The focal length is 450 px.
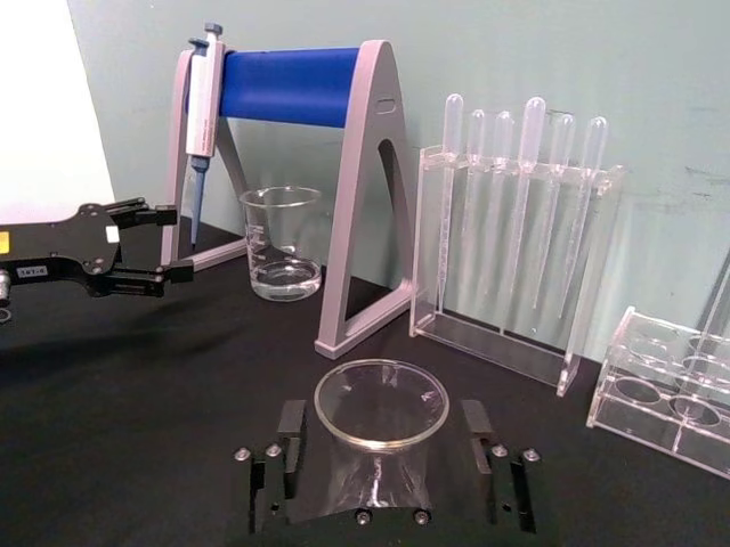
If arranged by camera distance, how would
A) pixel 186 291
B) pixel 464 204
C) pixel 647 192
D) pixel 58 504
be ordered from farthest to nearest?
pixel 186 291, pixel 464 204, pixel 647 192, pixel 58 504

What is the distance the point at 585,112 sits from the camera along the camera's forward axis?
36.2cm

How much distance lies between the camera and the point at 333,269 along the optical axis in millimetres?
410

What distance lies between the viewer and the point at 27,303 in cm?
52.0

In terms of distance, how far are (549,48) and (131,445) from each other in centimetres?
44.8

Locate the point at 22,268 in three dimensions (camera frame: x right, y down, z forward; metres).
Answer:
(-0.245, -0.004, 0.320)

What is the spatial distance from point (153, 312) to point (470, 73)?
414 mm

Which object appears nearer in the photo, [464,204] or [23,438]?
[23,438]

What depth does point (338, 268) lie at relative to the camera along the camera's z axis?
16.01 inches

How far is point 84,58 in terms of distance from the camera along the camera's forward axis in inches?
35.47

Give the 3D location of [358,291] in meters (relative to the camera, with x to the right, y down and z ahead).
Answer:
(-0.004, 0.021, 0.554)

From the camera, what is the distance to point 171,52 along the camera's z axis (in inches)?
27.85

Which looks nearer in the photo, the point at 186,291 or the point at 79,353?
the point at 79,353

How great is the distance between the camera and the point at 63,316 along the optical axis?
492 millimetres

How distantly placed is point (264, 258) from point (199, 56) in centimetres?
22.2

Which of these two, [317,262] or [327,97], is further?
[317,262]

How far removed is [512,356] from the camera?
419mm

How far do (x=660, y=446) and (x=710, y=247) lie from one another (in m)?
0.153

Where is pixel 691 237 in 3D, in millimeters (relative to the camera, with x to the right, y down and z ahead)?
(255, -28, 343)

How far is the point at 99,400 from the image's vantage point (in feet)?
1.214

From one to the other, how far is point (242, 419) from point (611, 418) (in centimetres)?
28.8

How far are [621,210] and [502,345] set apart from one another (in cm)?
15.9

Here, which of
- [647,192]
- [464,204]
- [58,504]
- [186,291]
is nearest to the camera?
[58,504]
